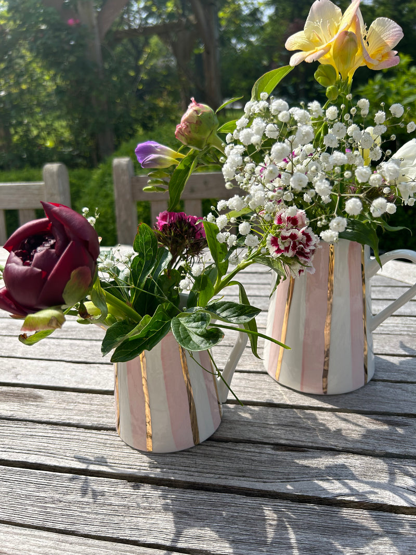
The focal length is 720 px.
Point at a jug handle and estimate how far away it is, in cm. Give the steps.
Pixel: (231, 365)
Edges: (218, 400), (242, 325)
Apparent size = √((242 - 218)² + (400 - 325)²) = 79 px
True size ≈ 7.5 cm
Depth = focal length · true size / apparent size = 720 · 7.5 / 79 = 68.4 cm
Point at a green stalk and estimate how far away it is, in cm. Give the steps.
Pixel: (250, 333)
Edges: (210, 323), (290, 347)
Apparent size = √((290 - 210)² + (347 - 323)²) = 84 px
True size ≈ 6.8 cm
Depth = focal length · true size / apparent size = 720 · 6.8 / 84 = 58.3 cm
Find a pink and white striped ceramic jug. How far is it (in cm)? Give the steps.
Pixel: (171, 396)
Edges: (117, 430), (247, 338)
Apparent size = √((247 - 117)² + (430 - 338)²) = 159 px
True size ≈ 14.7 cm
Depth = focal length · true size / apparent size = 720 · 14.7 / 159 = 66.6 cm
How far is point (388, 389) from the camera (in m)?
0.763
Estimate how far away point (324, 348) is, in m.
0.725
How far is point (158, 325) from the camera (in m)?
0.593
